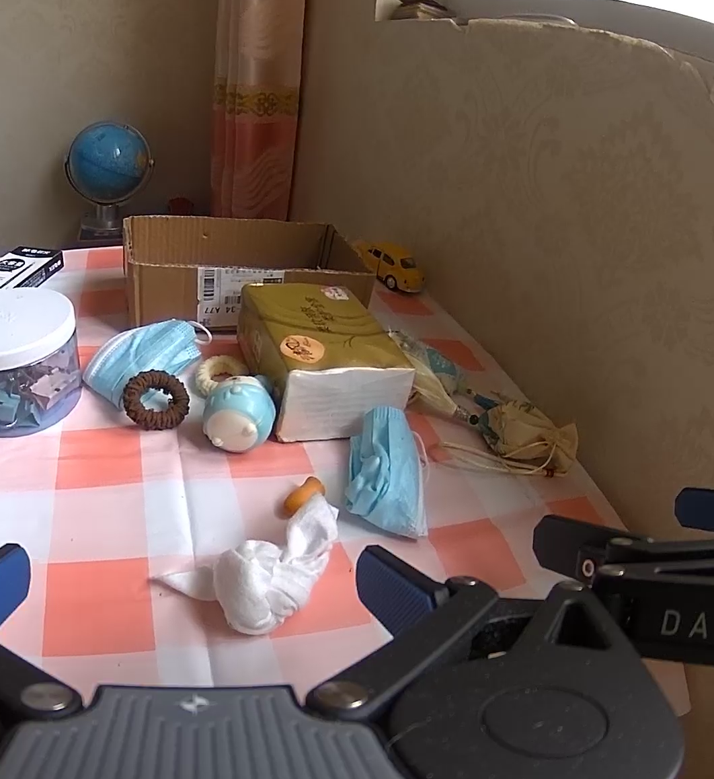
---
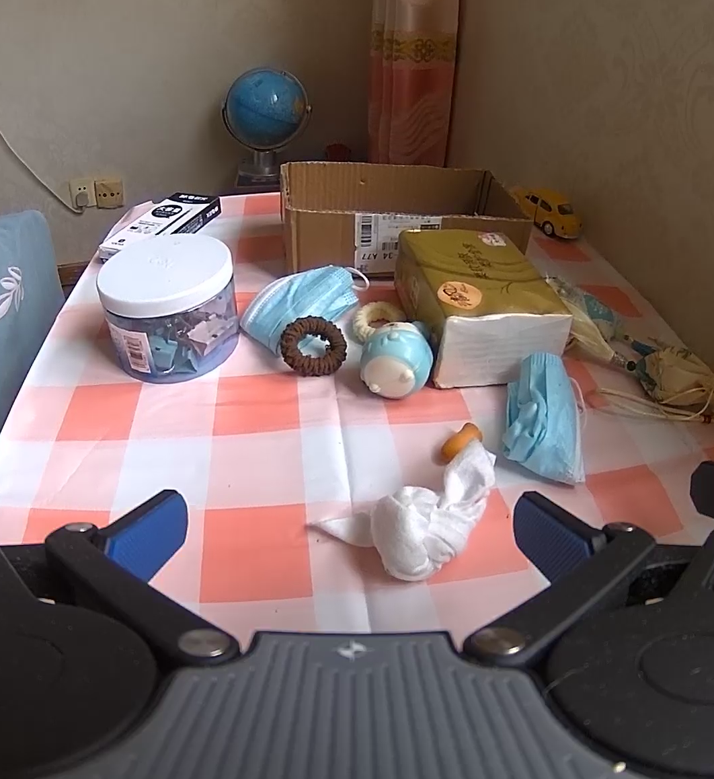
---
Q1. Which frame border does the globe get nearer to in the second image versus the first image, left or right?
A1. Right.

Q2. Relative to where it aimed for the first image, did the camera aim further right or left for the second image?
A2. Left.

